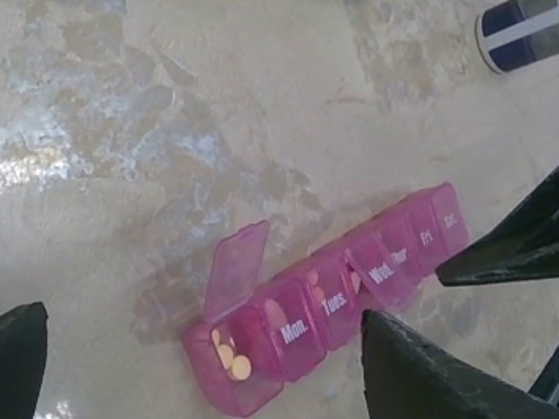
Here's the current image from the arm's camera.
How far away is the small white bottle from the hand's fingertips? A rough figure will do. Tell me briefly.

Roughly 39 cm.

